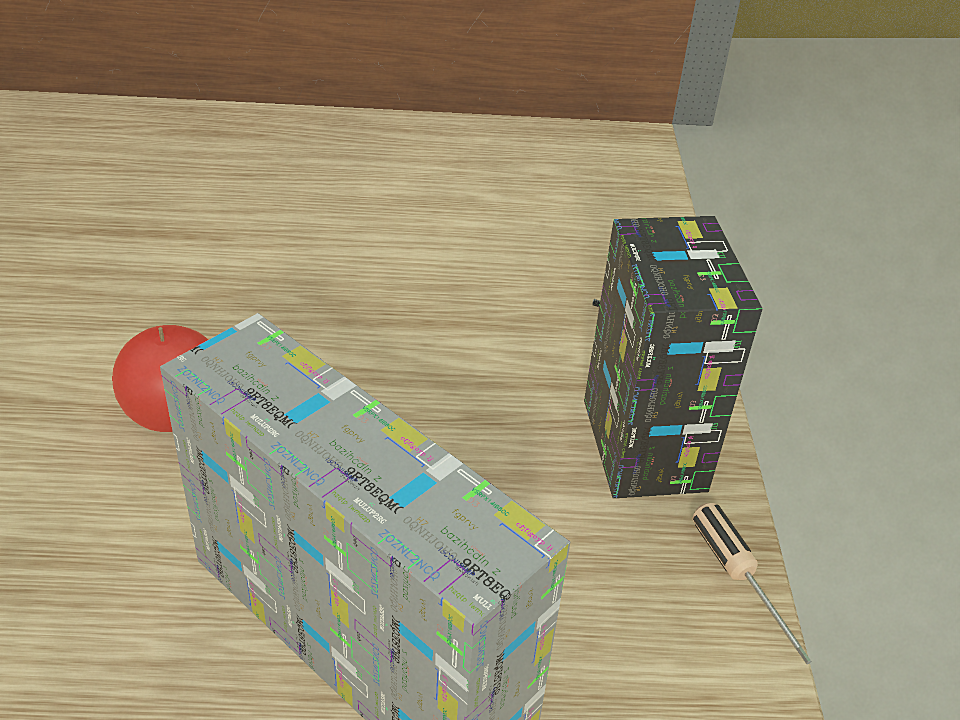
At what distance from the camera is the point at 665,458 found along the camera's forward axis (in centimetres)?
68.4

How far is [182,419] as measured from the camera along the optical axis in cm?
55.6

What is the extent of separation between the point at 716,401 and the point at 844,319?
164.1cm

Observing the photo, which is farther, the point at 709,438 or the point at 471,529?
the point at 709,438

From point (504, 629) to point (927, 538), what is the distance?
4.894 feet

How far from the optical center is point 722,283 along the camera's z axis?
622 millimetres

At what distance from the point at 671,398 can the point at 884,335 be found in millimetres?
1655

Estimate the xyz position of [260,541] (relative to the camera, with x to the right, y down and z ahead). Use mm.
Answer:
(-115, 95, 560)

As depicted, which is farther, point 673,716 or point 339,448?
point 673,716

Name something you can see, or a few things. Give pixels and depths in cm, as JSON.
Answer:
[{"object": "box", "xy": [361, 535], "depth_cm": 47.1}]

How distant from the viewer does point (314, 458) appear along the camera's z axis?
1.644 ft

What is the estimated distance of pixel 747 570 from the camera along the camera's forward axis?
2.133ft

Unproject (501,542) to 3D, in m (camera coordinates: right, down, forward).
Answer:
(0.009, 0.080, 0.470)

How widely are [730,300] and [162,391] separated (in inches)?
14.03

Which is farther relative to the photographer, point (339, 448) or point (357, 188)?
point (357, 188)

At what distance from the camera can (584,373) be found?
0.795 meters

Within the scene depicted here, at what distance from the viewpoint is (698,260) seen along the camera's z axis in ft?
2.093

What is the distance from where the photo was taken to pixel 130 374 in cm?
68.7
